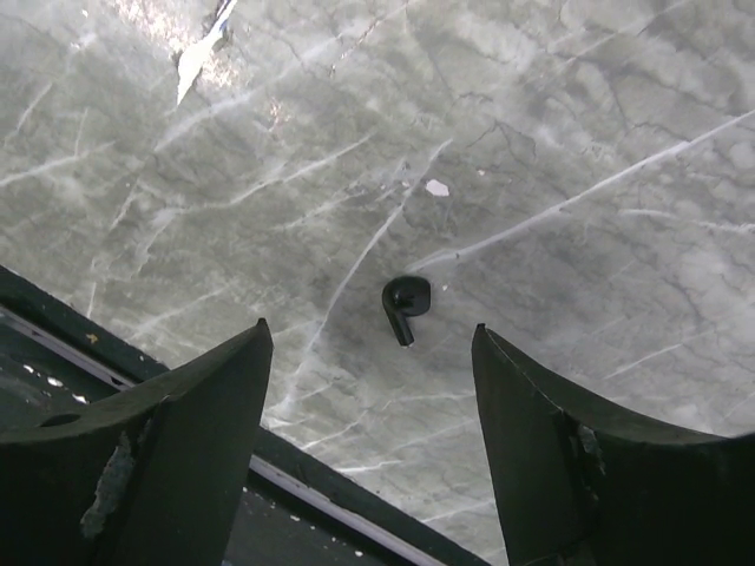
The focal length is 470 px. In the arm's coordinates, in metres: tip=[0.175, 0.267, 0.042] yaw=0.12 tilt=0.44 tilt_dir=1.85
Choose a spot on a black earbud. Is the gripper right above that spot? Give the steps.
Black earbud: pixel (407, 294)
Going straight down, the gripper lands at: (378, 297)
Gap right in the picture: about 0.012 m
Gap up in the picture: about 0.004 m
Picture right, in the arm's axes = (cos(yaw), sin(yaw)) = (cos(0.12), sin(0.12)) = (0.993, 0.120)
Picture up, in the arm's axes = (-sin(yaw), cos(yaw)) = (-0.120, 0.993)
Move = gap right * picture right + gap up * picture up = 0.012 * (0.993, 0.120) + 0.004 * (-0.120, 0.993) = (0.011, 0.005) m
Target = tip + move = (0.175, 0.267) + (0.011, 0.005) = (0.186, 0.272) m
Distance to move = sqrt(0.011^2 + 0.005^2) = 0.012 m
Lined up (within 0.02 m)? 0.012 < 0.02, so yes
